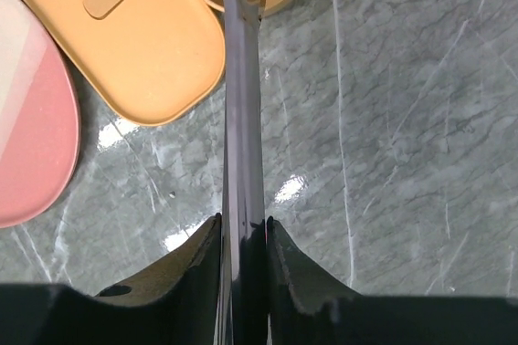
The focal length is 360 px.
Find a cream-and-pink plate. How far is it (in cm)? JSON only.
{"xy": [22, 100], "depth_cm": 27.2}
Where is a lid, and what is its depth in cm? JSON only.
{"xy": [130, 21], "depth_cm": 24.7}
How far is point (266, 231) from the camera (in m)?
0.14
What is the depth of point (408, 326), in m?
0.03
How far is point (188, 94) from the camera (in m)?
0.26
